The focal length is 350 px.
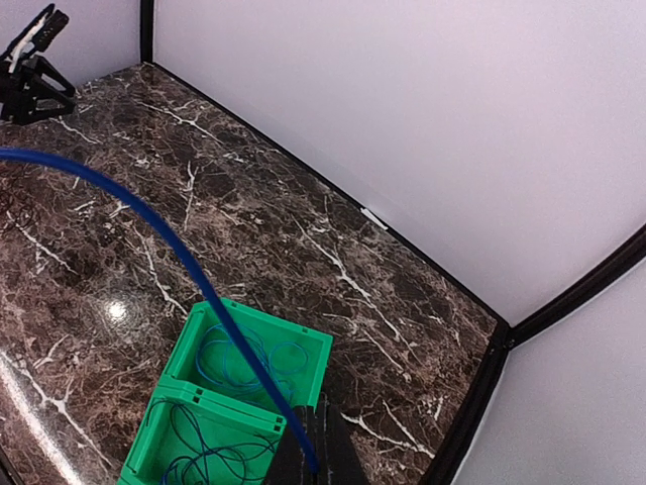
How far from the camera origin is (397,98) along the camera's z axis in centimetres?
52.5

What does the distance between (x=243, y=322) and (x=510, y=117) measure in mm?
466

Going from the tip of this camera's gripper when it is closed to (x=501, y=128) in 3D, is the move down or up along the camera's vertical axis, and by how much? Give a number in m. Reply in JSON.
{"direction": "up", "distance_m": 0.222}

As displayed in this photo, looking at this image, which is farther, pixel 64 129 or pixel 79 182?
pixel 64 129

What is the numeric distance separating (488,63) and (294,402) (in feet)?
1.755

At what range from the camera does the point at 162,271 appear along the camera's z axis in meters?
0.478

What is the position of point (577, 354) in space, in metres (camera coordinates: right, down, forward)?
(0.392, 0.164, 0.391)

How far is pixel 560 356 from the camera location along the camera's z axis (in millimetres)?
429

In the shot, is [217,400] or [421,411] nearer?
[217,400]

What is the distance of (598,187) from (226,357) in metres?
0.582

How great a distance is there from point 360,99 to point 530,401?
0.572m

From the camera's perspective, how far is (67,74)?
68.7 centimetres

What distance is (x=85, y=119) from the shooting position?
0.630m

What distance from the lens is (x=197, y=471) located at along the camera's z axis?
33.0cm

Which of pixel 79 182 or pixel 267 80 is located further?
pixel 267 80

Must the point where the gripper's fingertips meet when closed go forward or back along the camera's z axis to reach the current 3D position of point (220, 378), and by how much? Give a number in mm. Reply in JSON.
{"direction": "forward", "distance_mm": 316}

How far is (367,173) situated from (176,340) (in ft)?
1.466

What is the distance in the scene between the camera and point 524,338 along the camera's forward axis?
1.877 ft

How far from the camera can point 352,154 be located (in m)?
0.643

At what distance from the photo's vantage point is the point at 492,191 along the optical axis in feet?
1.665

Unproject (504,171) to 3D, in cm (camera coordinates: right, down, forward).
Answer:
(29.7, -11.2, 47.6)

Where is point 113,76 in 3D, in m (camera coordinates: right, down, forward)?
(-0.541, -0.451, 0.754)

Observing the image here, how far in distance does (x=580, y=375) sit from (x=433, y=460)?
23.9 centimetres

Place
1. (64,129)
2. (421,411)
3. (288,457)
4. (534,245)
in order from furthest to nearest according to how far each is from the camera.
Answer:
1. (64,129)
2. (534,245)
3. (421,411)
4. (288,457)

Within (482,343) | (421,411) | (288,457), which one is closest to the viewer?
(288,457)

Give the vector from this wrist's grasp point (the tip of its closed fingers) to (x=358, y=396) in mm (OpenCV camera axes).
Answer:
(62, 159, 349)

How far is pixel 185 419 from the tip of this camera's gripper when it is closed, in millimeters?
351
